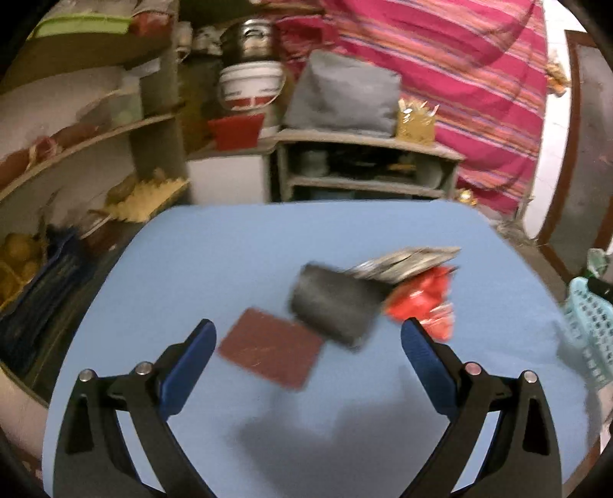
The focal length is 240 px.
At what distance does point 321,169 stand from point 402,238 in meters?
0.712

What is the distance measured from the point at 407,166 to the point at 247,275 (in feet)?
3.035

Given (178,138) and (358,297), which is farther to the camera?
(178,138)

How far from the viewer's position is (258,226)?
0.373m

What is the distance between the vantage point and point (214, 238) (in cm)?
35.3

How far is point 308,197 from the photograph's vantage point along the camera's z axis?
110.0 centimetres

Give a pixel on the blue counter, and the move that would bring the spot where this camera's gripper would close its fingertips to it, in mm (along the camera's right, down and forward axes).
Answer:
(230, 260), offset (-104, -23, 179)

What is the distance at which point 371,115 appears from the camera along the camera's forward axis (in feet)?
2.618

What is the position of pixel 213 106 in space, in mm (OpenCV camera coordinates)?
(-438, -685, 896)

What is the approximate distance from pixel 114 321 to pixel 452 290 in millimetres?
434

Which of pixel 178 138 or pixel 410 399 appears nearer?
pixel 410 399

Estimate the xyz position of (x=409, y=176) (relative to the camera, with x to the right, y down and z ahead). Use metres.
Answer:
(0.476, -0.349, 0.980)

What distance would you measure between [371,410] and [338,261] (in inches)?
7.56

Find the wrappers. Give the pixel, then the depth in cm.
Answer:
(416,295), 23.2 cm

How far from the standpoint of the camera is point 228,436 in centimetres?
13.7

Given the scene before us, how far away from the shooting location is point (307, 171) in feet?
3.203

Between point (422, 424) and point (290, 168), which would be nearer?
point (422, 424)

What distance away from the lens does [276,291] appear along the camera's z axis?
26.7cm

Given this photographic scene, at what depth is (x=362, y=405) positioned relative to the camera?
0.161 m
